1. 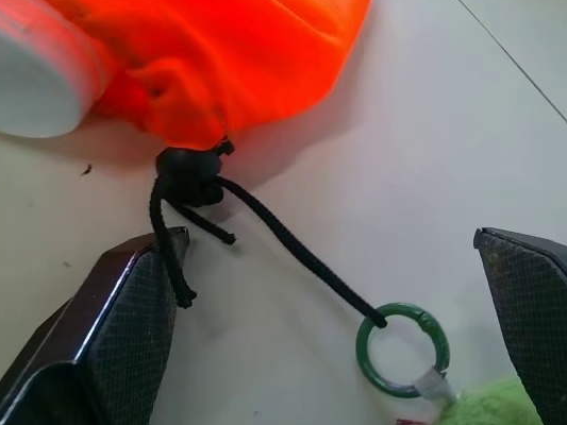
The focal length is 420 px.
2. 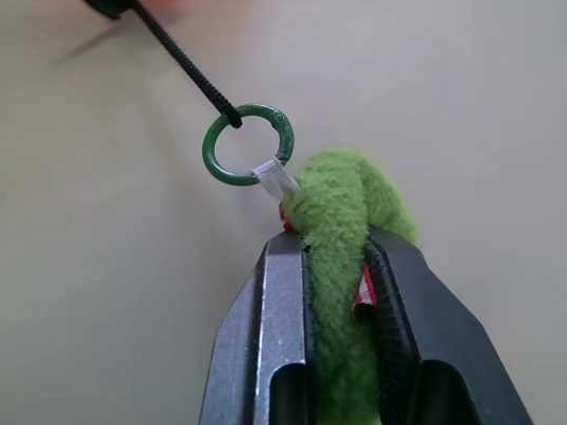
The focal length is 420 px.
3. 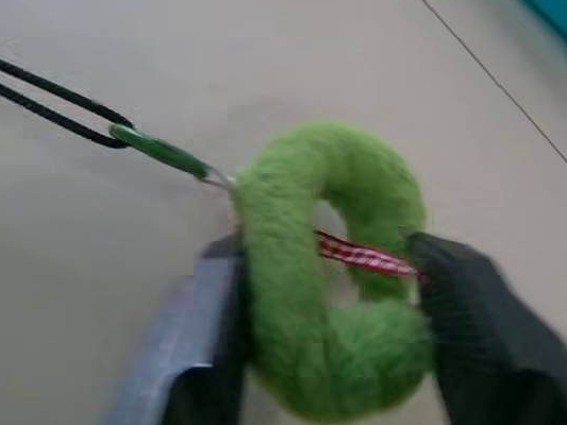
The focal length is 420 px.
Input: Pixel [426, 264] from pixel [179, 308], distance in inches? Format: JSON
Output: {"answer_in": 1.9}
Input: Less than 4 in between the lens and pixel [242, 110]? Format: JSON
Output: {"answer": false}
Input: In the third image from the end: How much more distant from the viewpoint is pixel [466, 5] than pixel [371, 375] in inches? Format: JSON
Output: {"answer_in": 5.5}
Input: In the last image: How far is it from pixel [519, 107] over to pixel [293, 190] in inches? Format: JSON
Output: {"answer_in": 7.9}
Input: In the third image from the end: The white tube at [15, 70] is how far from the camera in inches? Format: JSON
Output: {"answer_in": 3.3}
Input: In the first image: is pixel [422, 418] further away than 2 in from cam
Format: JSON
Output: {"answer": true}
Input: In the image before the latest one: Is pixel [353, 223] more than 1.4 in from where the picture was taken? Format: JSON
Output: {"answer": true}
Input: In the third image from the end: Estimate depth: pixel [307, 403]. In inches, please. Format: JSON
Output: {"answer_in": 3.8}
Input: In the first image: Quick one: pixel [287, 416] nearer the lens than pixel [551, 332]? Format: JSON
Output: {"answer": false}
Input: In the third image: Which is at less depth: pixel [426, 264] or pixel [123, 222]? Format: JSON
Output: {"answer": "pixel [426, 264]"}
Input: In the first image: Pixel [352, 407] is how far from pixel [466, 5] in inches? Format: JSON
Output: {"answer_in": 9.3}
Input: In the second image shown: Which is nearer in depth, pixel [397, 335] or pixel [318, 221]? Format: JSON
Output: {"answer": "pixel [397, 335]"}
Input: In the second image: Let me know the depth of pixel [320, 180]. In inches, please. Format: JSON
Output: {"answer_in": 3.5}
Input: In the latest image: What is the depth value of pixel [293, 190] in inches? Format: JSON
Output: {"answer_in": 3.5}
